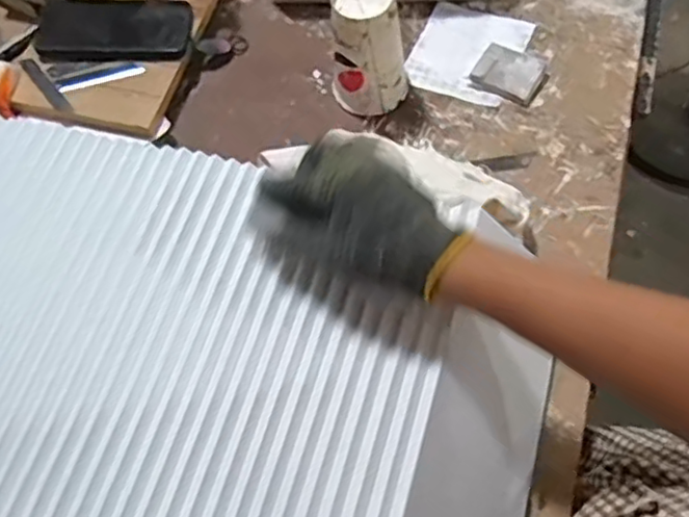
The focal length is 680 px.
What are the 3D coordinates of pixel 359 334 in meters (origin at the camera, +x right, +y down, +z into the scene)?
(0.011, 0.058, 0.513)

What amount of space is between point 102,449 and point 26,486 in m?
0.060

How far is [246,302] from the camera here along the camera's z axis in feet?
1.799

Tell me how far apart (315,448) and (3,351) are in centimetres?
27.4

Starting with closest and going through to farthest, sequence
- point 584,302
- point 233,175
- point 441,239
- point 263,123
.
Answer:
1. point 584,302
2. point 441,239
3. point 233,175
4. point 263,123

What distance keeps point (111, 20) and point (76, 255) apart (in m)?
0.334

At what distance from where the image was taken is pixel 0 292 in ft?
1.901

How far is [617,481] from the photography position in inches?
19.61

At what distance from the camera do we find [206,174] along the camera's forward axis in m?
0.603

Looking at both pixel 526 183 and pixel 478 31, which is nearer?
pixel 526 183

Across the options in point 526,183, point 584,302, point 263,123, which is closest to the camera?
point 584,302

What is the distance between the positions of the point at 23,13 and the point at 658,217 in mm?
1295

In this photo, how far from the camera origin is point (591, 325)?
0.426m

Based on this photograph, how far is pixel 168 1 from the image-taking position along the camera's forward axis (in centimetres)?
80.5

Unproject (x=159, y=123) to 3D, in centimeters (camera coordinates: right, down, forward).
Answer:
(-20.0, -14.5, 74.1)

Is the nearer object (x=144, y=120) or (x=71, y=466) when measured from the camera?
(x=71, y=466)

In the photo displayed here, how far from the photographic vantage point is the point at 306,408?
512 millimetres

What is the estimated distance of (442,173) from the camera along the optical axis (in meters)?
0.642

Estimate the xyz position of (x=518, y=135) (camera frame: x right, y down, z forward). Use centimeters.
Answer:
(18.3, -12.8, 71.7)

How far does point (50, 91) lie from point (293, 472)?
1.678 feet

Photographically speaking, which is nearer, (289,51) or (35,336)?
(35,336)

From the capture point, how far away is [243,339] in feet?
1.776

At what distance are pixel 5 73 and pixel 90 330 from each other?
355 mm
